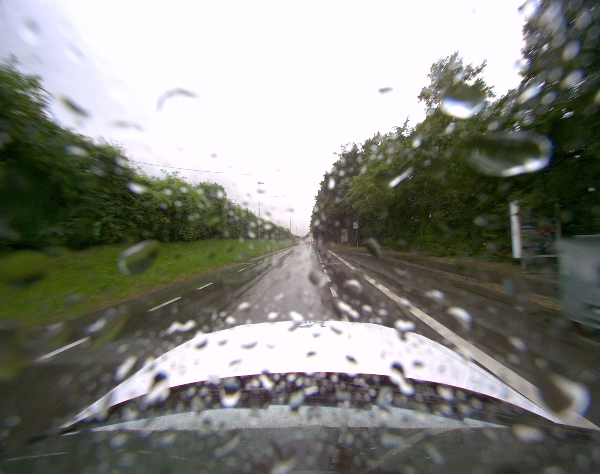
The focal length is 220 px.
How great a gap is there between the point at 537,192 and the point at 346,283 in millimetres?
6944

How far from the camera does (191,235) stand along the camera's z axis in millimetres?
13932

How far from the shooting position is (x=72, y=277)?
5.88 m

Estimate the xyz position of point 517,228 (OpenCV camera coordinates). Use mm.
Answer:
(6935, -246, 7286)

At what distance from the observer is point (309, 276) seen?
8570mm

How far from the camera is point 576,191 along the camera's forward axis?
289 inches

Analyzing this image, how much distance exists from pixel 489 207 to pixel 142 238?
15765mm

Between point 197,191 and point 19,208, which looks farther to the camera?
point 197,191

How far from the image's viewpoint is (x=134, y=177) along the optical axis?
942 cm

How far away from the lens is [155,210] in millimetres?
10431

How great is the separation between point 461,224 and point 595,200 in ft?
15.8

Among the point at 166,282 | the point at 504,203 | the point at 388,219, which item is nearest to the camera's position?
the point at 166,282

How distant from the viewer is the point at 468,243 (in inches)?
432

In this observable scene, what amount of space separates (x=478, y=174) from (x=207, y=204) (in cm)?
1515

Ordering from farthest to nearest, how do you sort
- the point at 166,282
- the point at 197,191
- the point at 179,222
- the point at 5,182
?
the point at 197,191, the point at 179,222, the point at 166,282, the point at 5,182

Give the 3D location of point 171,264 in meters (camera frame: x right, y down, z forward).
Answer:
(-5.34, 1.14, 9.03)

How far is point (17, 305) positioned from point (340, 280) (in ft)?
25.1

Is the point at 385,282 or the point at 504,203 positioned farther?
the point at 504,203

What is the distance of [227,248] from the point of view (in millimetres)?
16873

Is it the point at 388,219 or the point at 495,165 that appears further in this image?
the point at 388,219

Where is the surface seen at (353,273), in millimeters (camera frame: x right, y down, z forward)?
(1963, 1514, 9014)

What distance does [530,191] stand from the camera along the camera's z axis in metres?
8.15

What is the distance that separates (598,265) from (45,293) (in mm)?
9835
